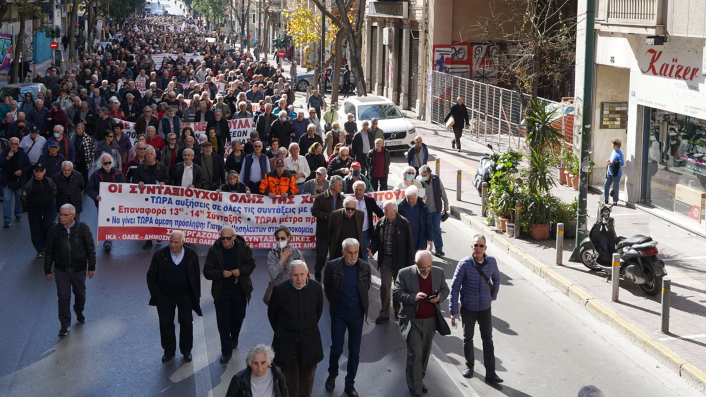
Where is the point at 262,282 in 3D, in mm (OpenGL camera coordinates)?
(-1353, -1267, -13078)

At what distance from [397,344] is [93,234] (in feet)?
25.0

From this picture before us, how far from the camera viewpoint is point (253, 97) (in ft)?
97.1

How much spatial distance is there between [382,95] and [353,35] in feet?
33.2

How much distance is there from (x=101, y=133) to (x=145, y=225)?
5.65m

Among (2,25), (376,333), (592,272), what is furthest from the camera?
(2,25)

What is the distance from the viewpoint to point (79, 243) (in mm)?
10672

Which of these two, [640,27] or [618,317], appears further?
[640,27]

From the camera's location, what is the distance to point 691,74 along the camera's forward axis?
16562mm

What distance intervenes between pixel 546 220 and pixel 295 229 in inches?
182

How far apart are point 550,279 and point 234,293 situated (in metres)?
5.77

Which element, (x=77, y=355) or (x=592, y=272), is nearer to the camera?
(x=77, y=355)

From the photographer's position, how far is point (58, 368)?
9.57 metres

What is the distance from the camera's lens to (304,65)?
71062 mm

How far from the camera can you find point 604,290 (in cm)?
1266

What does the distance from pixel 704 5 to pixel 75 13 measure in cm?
4669

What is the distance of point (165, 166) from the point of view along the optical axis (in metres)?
15.6

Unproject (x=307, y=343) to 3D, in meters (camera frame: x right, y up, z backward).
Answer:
(-0.43, -1.37, -8.23)

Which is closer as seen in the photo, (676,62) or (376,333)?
(376,333)

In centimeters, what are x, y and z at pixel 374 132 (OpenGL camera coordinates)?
(49, 152, -1991)

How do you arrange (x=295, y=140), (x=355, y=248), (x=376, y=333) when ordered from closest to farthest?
1. (x=355, y=248)
2. (x=376, y=333)
3. (x=295, y=140)

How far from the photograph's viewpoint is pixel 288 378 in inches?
326

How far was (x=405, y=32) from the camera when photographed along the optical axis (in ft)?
128
